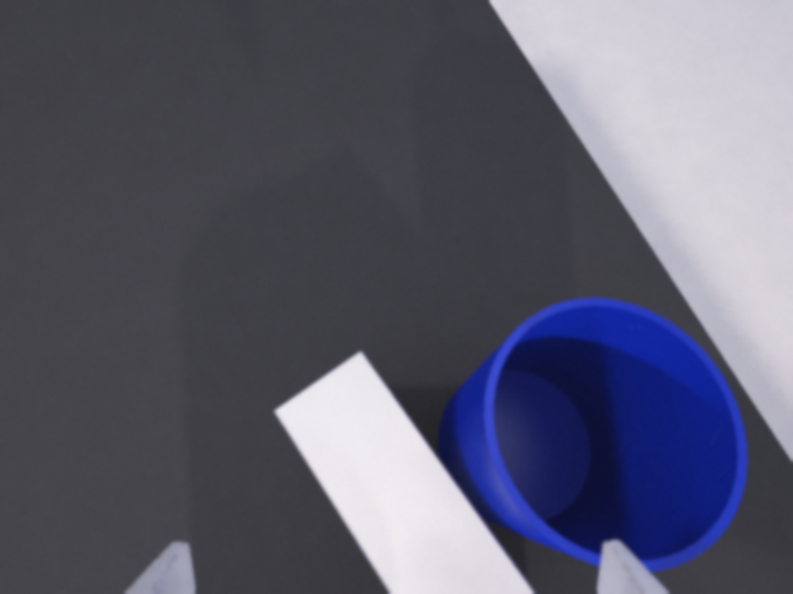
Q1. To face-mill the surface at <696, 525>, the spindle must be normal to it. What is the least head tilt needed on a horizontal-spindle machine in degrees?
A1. 0

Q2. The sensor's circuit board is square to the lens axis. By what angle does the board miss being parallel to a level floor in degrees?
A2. 21

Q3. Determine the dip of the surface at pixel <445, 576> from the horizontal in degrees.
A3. 0

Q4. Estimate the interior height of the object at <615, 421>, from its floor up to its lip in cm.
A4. 9

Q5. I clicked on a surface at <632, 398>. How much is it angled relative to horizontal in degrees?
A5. 90

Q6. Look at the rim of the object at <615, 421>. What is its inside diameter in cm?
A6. 7

